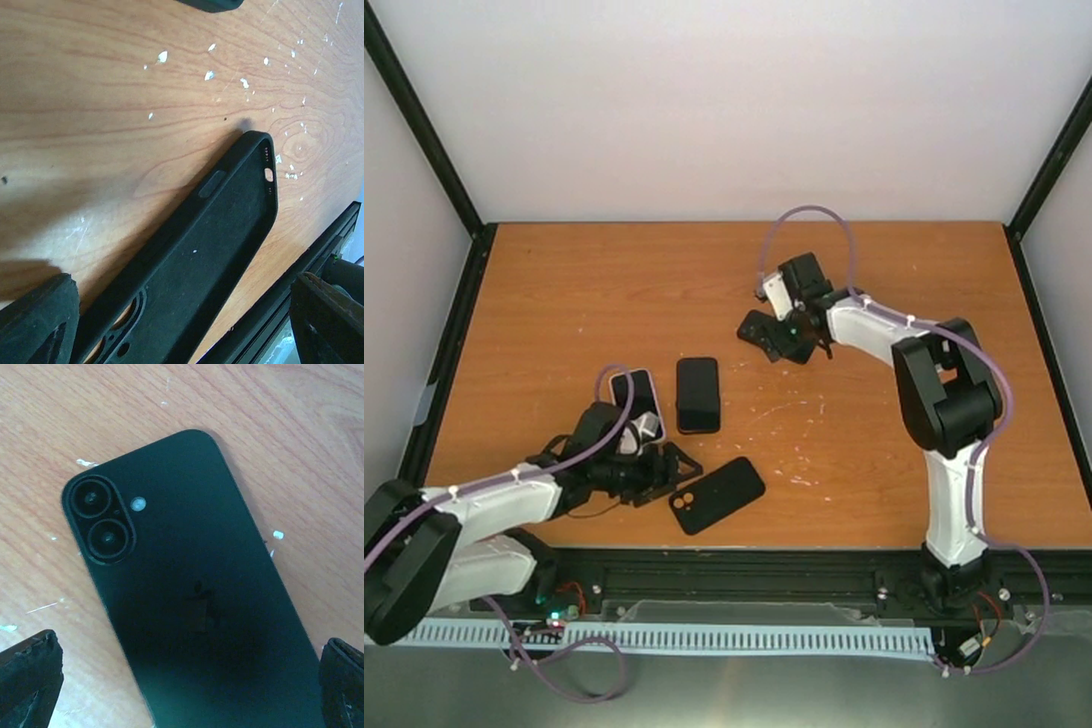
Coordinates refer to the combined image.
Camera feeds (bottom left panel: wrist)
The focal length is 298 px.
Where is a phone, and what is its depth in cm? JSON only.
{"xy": [189, 591], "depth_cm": 12.1}
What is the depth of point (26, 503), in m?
0.128
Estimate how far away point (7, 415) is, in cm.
13.1
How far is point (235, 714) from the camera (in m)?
0.118
